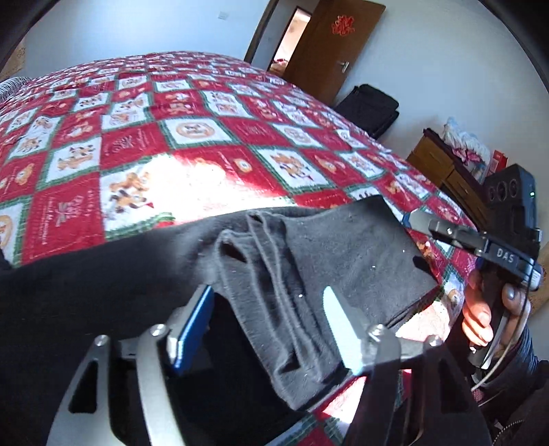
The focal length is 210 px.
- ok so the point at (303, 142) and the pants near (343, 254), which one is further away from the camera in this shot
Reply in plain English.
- The point at (303, 142) lies farther out.
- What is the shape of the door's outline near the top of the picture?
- The door has a rectangular outline.
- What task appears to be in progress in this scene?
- Dark fabric appears to be being folded or arranged with grippers on a bed.
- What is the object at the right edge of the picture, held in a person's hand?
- It is a black hand-held gripper device.
